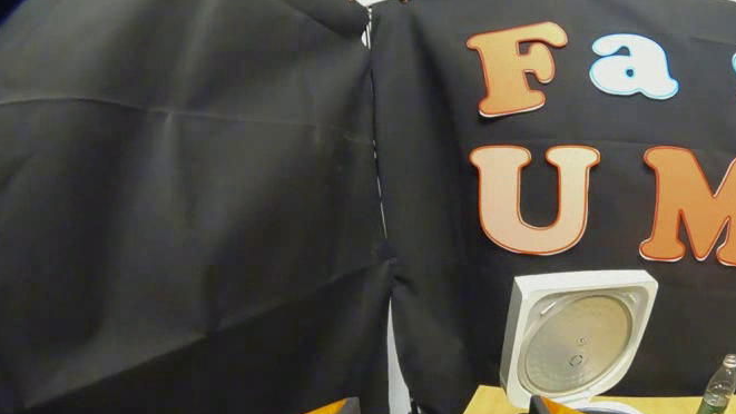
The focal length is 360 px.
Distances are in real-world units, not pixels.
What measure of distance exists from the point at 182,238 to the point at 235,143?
226 mm

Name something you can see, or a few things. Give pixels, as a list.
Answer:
- water bottle [716,395]

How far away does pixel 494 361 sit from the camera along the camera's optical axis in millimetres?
929

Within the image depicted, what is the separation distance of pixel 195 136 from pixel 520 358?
2.113 feet

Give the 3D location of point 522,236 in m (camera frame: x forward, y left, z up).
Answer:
(0.873, -0.406, -0.082)

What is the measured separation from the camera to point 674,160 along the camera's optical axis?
2.009 feet

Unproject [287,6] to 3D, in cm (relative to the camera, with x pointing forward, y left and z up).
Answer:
(76.0, 23.3, 58.3)

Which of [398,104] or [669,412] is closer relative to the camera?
[669,412]

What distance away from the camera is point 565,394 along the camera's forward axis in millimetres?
425

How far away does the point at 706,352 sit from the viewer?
50.5 cm

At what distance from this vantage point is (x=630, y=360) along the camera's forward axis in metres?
0.409

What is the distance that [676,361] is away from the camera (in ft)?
1.814

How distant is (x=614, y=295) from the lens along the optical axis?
0.390 metres

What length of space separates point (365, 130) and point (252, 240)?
23.81 inches

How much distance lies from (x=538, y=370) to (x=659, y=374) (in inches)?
21.41

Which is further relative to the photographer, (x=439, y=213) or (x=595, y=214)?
(x=439, y=213)

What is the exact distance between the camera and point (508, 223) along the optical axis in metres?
0.901

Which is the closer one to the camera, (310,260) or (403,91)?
(310,260)
